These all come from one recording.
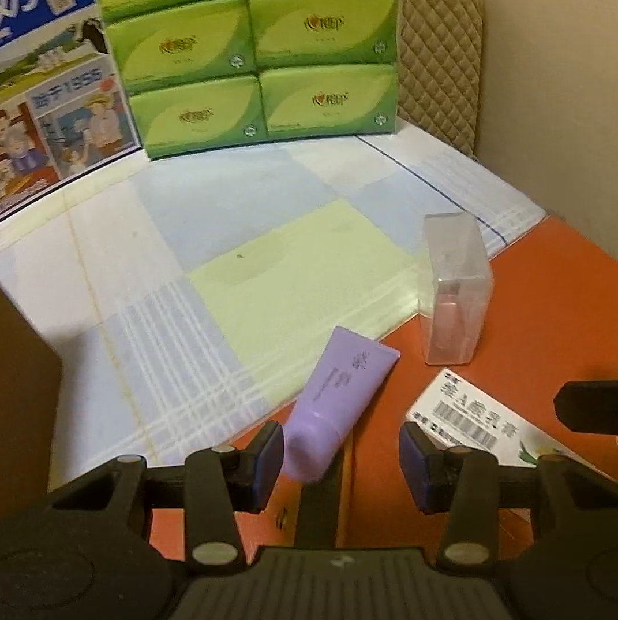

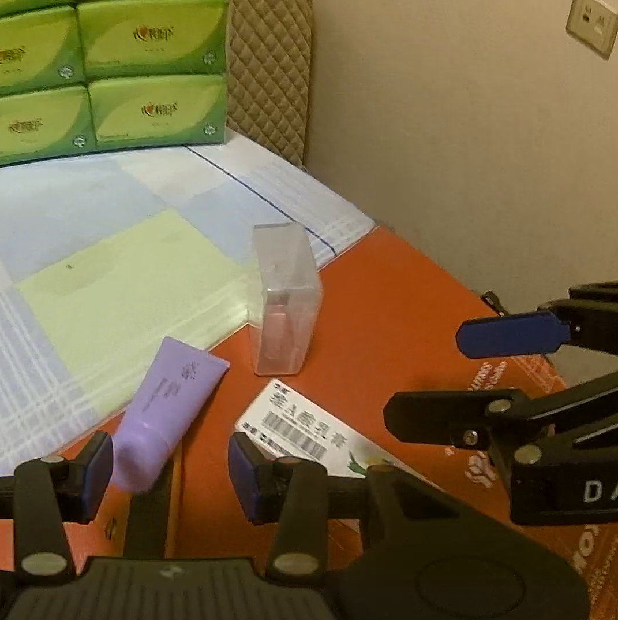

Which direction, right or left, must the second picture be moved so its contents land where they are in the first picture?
Right.
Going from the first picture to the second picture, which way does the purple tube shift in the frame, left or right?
Left.
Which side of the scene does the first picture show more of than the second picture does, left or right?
Left.
